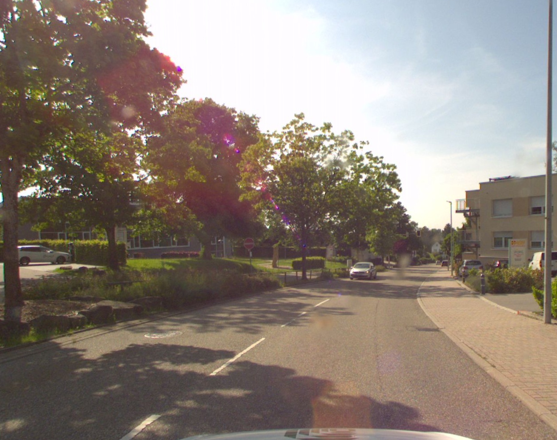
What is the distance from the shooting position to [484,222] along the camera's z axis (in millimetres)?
39775

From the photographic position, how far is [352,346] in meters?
7.68

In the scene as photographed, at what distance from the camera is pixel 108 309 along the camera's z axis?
1099 cm

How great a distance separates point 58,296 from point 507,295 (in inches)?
645

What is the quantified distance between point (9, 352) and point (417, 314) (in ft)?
32.3

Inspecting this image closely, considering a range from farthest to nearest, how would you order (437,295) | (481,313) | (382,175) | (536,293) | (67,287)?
(382,175) > (437,295) > (67,287) > (481,313) > (536,293)

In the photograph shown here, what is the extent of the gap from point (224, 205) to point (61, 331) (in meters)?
32.2

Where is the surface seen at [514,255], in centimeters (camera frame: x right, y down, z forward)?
(1313, 195, 2300)

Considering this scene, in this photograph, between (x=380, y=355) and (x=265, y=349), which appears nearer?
(x=380, y=355)

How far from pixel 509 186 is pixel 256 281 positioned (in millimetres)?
27743

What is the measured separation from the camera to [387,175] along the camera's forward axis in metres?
47.9

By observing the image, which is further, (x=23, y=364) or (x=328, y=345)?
(x=328, y=345)

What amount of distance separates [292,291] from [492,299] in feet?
30.6

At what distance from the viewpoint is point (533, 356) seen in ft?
20.7

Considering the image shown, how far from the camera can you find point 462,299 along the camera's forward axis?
16464mm

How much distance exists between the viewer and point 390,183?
45.5 m

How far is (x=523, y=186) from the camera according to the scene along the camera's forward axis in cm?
3652

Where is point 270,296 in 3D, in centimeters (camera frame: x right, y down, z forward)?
(-26, 334, 1892)

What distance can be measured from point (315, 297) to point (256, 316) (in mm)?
6303

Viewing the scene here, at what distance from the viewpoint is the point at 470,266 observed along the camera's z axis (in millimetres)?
35513

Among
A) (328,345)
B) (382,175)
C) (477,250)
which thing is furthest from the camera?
(382,175)

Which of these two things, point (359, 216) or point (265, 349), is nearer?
point (265, 349)

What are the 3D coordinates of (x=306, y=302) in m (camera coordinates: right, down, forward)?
(1.12, 3.09, 16.05)
